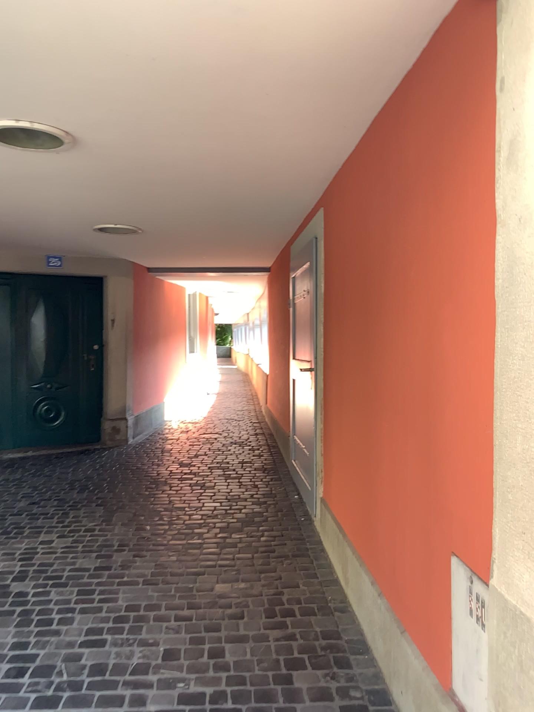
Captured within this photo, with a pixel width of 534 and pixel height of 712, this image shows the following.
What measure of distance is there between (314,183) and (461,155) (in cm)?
191

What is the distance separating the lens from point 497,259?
129cm

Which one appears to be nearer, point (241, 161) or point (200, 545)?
point (241, 161)

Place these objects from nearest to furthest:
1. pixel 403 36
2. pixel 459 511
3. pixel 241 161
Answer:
pixel 459 511 < pixel 403 36 < pixel 241 161

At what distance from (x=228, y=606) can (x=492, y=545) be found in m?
1.78

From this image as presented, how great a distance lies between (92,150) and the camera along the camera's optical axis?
9.01 feet

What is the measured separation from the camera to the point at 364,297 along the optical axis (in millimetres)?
2643

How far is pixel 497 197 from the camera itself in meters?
1.28

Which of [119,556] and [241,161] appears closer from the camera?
[241,161]

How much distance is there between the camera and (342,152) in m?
2.83

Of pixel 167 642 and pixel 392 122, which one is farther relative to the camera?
pixel 167 642

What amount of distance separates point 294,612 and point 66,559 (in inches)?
54.6

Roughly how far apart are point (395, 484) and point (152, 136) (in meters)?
1.77

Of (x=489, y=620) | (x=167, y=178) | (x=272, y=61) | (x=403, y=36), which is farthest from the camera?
(x=167, y=178)

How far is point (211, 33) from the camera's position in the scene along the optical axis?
1721mm

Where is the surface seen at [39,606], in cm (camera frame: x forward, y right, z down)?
(278, -108, 118)

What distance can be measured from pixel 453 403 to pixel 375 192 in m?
1.13

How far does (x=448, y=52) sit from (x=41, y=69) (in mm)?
1283

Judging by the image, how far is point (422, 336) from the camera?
6.23 feet

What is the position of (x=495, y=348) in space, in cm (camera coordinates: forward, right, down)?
(130, 50, -1)

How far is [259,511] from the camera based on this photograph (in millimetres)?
4152

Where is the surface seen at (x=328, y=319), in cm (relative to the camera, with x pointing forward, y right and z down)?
(338, 34, -19)

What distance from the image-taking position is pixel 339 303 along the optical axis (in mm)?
3156
